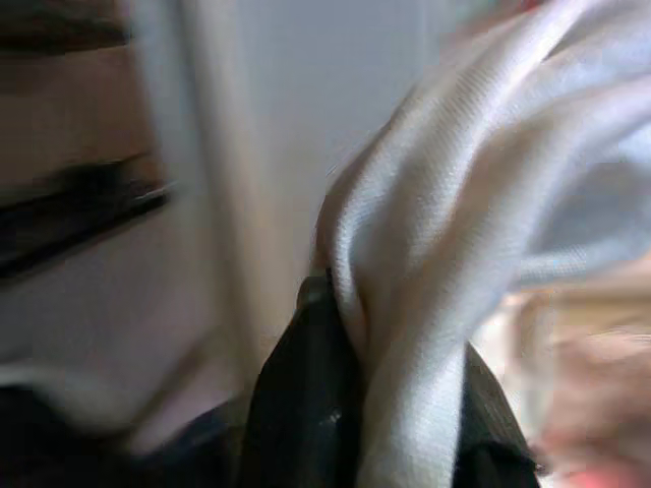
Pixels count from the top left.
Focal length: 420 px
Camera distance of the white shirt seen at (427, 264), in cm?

Its depth is about 6.0 cm.

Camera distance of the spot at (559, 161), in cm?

Its depth is about 6.3 cm.

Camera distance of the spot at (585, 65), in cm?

Its depth is about 7.2 cm.

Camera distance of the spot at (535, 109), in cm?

Its depth is about 6.6 cm.

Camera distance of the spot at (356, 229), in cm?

Its depth is about 6.7 cm.

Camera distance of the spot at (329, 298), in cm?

Its depth is about 6.8 cm.

